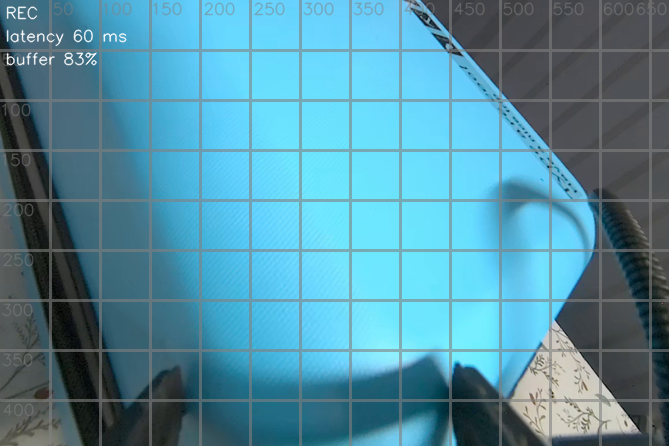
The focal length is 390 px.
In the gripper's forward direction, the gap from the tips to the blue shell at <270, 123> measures 4.2 centimetres.
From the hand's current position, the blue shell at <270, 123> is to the left.
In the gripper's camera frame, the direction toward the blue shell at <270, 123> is up.
